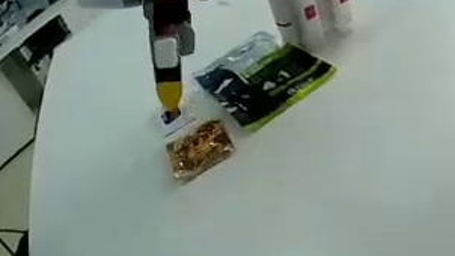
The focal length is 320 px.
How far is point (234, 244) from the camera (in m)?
0.22
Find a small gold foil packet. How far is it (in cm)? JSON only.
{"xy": [207, 146], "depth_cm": 30.3}
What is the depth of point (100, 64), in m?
0.58
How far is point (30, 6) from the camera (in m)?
2.52
